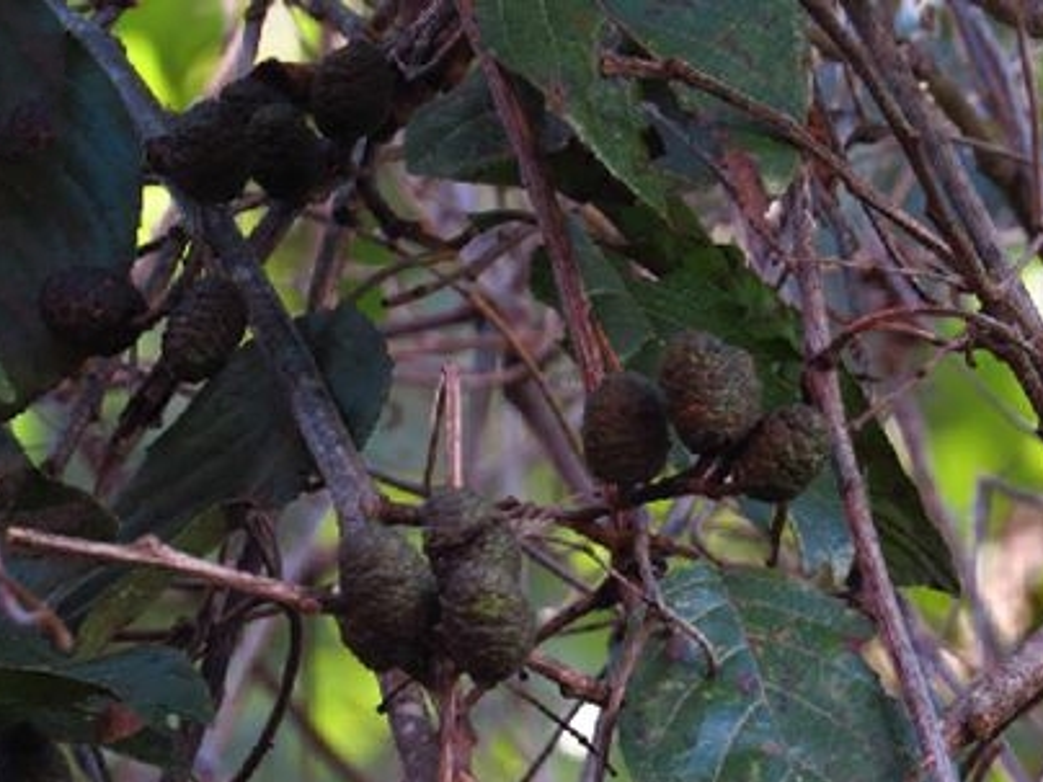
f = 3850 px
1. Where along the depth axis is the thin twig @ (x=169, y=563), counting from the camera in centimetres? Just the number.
52.8
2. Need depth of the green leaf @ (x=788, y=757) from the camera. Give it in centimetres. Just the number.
56.7
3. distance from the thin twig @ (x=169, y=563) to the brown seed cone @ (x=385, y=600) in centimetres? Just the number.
3.0
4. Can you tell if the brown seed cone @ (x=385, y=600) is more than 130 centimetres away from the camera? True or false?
false
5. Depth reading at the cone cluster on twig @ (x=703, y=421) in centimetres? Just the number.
56.4
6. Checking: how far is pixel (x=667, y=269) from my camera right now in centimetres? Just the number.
67.3
